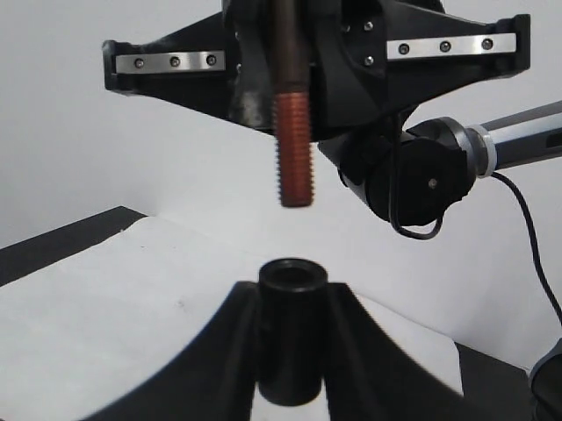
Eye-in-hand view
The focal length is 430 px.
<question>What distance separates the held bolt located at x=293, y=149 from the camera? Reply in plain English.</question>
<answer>Looks like 10.4 cm.</answer>
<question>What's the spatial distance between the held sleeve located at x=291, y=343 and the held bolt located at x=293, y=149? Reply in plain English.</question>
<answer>Roughly 4.6 cm.</answer>
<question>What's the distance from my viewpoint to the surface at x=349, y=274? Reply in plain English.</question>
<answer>About 74.8 cm.</answer>
